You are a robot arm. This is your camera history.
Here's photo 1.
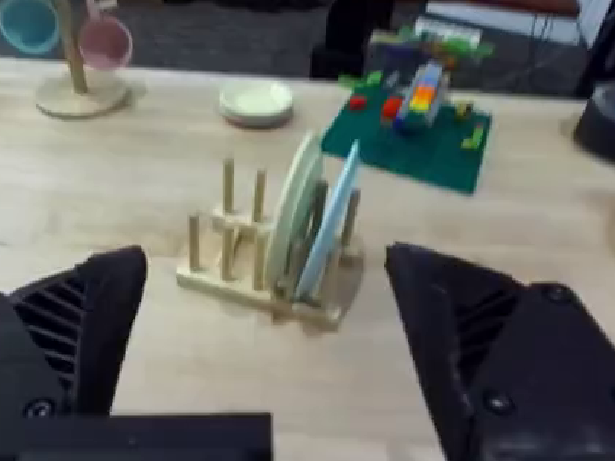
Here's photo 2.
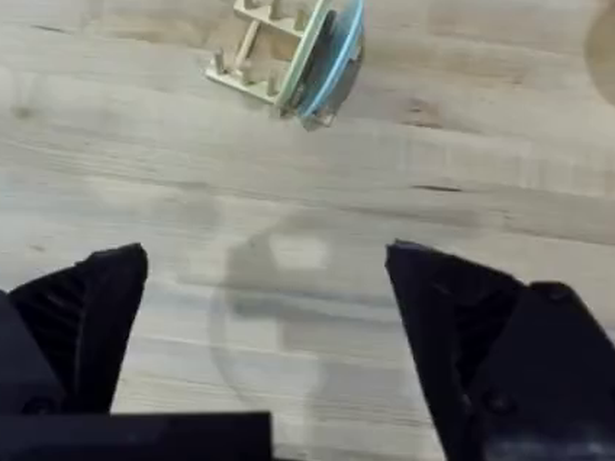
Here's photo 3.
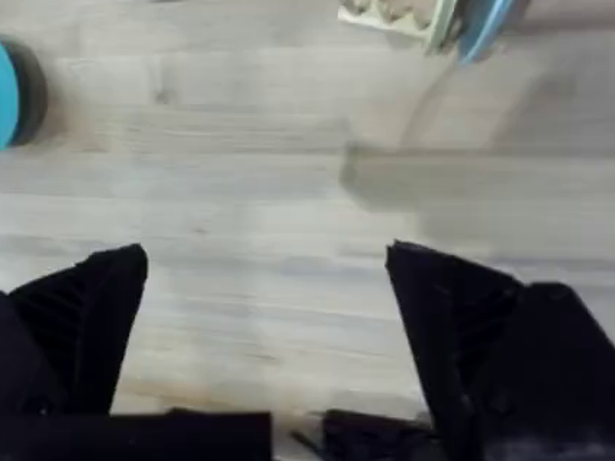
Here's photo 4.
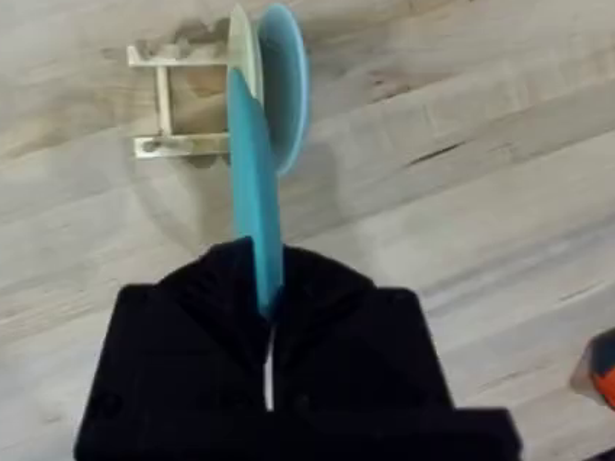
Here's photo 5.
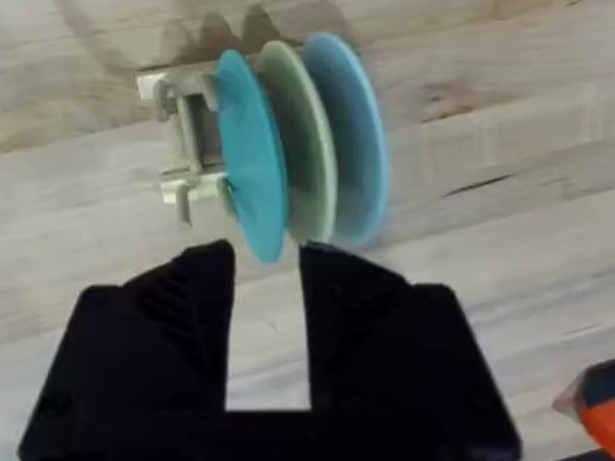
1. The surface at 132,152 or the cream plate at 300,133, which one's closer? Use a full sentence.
Out of the cream plate at 300,133 and the surface at 132,152, closest to the camera is the cream plate at 300,133.
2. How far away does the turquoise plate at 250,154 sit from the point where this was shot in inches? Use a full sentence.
The turquoise plate at 250,154 sits 10.6in from the camera.
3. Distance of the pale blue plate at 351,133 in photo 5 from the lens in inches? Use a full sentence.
In camera coordinates, the pale blue plate at 351,133 in photo 5 has a depth of 9.7in.
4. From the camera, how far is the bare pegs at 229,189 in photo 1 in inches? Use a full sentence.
From the lens, the bare pegs at 229,189 in photo 1 is about 16.5in away.
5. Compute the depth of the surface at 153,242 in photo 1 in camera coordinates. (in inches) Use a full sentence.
The surface at 153,242 in photo 1 appears at a camera distance of 17.0in.
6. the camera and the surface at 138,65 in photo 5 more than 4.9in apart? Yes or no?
yes
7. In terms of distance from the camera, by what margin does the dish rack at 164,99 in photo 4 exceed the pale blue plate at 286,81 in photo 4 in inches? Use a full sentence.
The front-to-back separation from the pale blue plate at 286,81 in photo 4 back to the dish rack at 164,99 in photo 4 is 2.5in.
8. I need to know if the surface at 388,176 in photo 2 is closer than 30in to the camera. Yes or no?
yes
